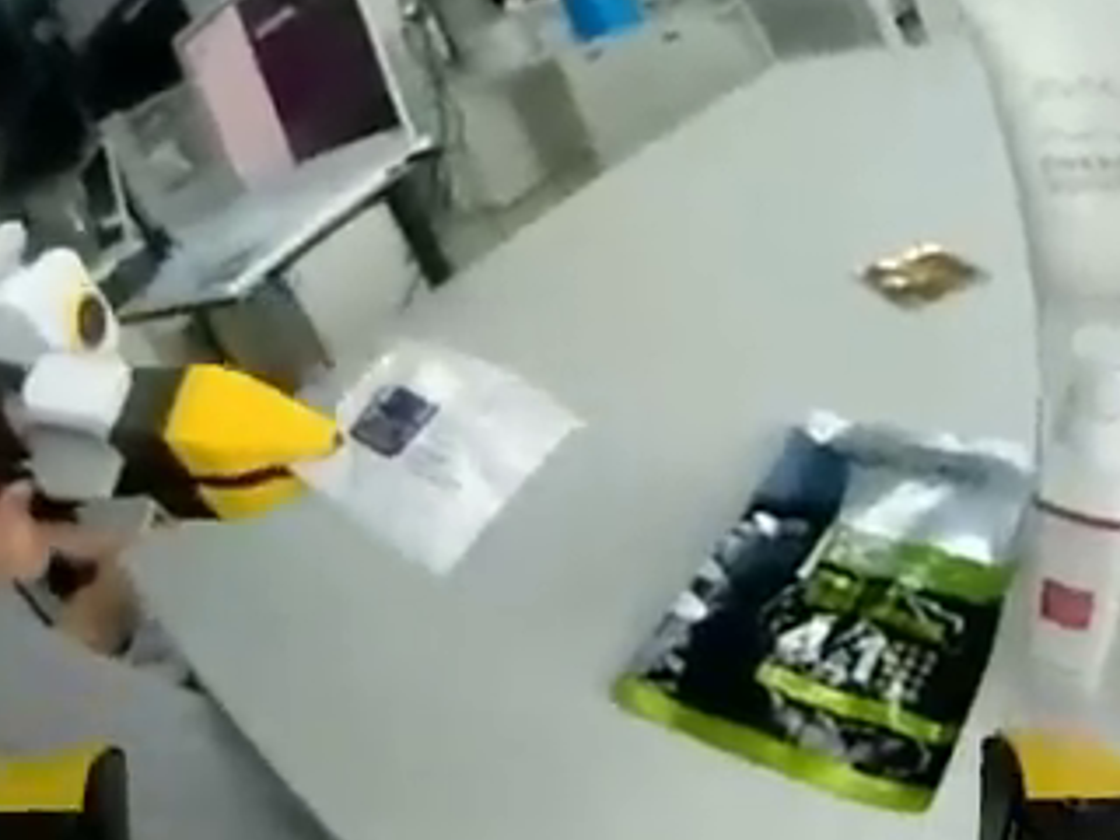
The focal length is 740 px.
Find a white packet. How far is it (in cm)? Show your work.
Location: (442, 453)
Opposite edges: (359, 527), (496, 367)
Size in the image = sqrt((496 - 359)^2 + (527 - 367)^2) = 211 px
Actual size ≈ 6.0 cm
Distance = focal length * actual size / size in the image = 740 * 6.0 / 211 = 21.0 cm
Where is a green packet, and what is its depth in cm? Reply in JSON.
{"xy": [831, 610], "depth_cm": 23.3}
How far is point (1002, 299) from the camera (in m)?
0.338
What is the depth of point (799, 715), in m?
0.207
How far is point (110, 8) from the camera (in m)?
0.648
